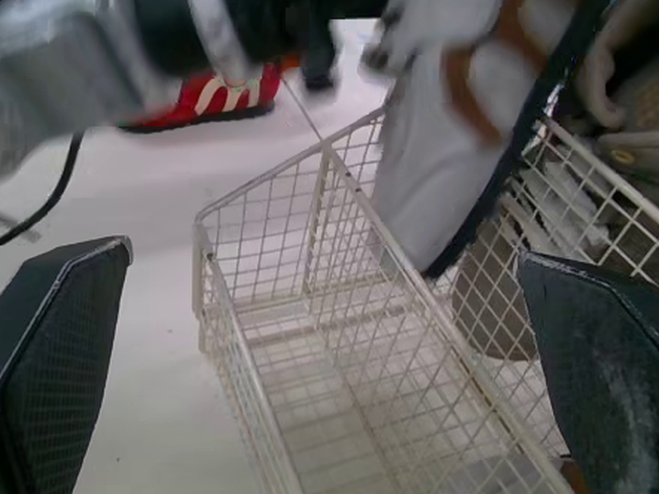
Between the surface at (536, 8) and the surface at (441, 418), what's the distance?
22.1 centimeters
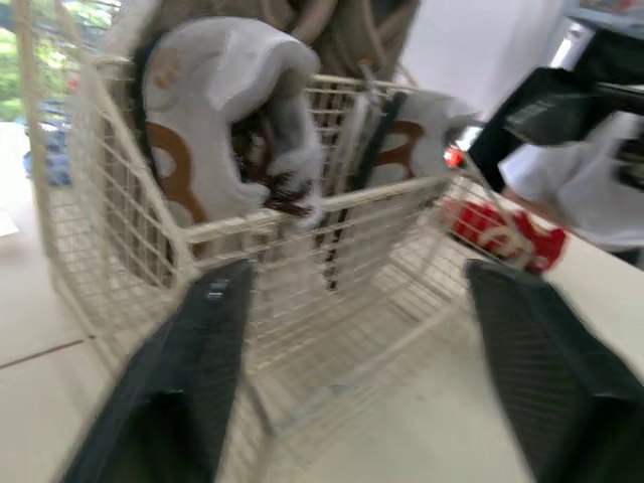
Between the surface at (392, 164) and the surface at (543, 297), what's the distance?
19.7 centimeters
